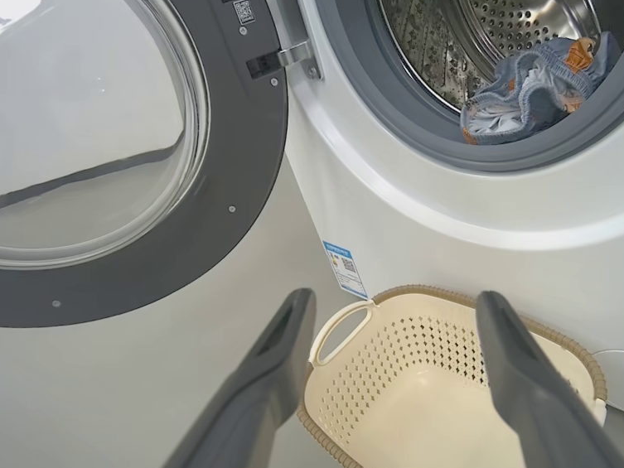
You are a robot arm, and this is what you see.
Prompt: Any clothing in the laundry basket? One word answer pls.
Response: No

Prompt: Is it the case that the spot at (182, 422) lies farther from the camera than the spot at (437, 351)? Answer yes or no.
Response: Yes.

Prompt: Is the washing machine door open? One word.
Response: Yes

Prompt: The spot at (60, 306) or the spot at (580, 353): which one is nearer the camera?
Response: The spot at (580, 353).

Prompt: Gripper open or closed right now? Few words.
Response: It's open

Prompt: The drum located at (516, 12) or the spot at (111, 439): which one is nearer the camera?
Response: The drum located at (516, 12).

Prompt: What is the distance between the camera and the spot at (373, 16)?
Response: Approx. 409mm.

